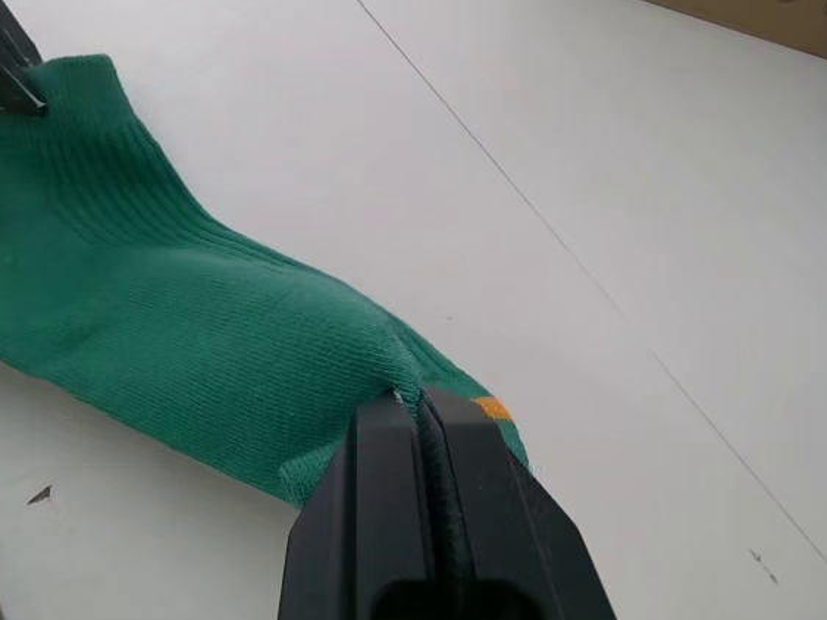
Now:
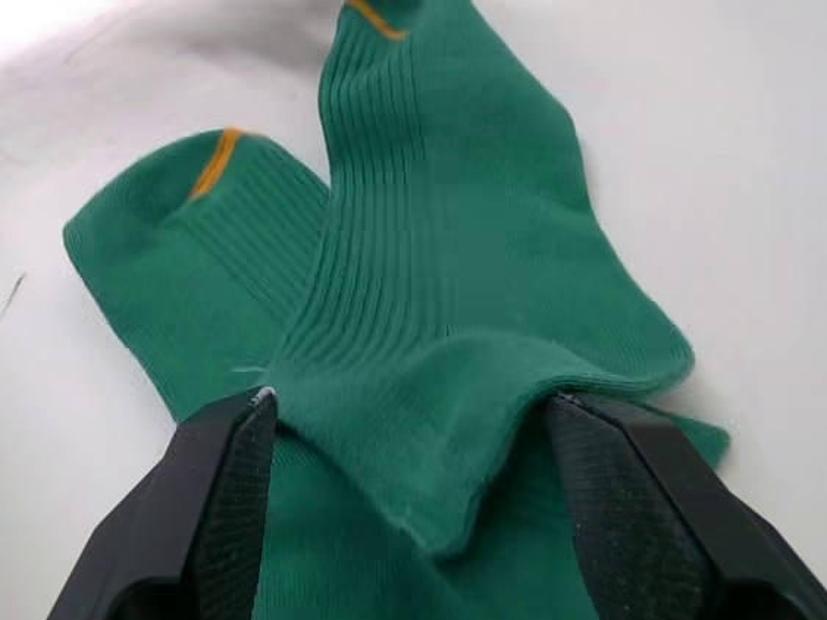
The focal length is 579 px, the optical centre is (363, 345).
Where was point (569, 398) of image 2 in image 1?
on the gripper
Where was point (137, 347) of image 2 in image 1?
out of view
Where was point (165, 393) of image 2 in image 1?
out of view
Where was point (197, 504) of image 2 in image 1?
on the gripper
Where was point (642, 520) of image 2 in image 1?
on the gripper
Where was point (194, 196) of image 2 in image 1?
out of view
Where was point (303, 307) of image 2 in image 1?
out of view
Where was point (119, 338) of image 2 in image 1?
out of view
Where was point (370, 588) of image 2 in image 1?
out of view
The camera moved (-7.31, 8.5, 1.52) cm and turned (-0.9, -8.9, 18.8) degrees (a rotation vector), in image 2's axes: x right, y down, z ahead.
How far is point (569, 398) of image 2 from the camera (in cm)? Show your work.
Same point in image 1: it moves with the camera, so can't triangulate
Depth by eye ~ 9.0 cm
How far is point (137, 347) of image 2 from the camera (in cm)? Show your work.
Same point in image 1: out of view, so can't triangulate
Depth by eye ~ 14.8 cm
